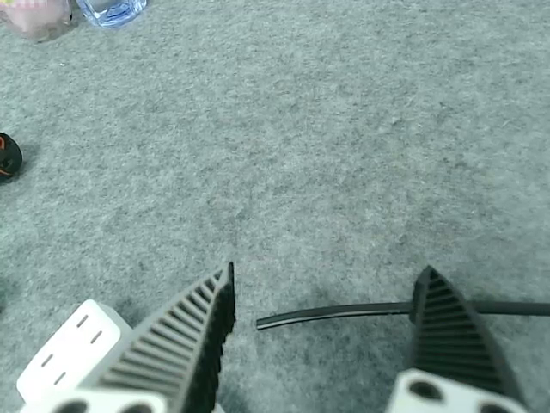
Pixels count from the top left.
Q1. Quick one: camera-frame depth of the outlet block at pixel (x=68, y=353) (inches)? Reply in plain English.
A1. Along the camera's viewing axis, the outlet block at pixel (x=68, y=353) is 6.9 in out.

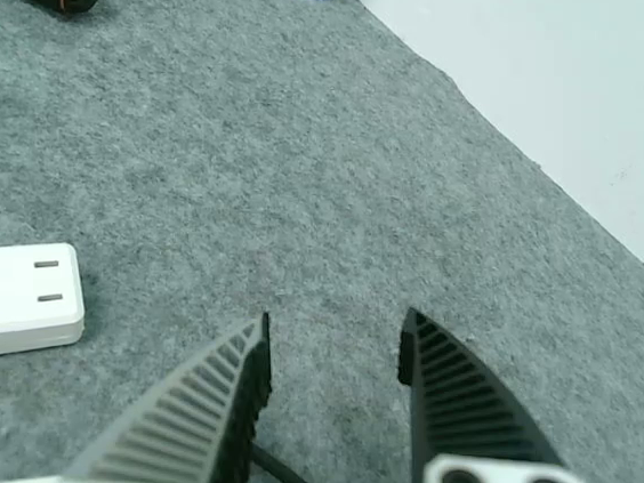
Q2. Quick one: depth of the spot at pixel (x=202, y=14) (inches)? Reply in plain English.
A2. Along the camera's viewing axis, the spot at pixel (x=202, y=14) is 12.6 in out.

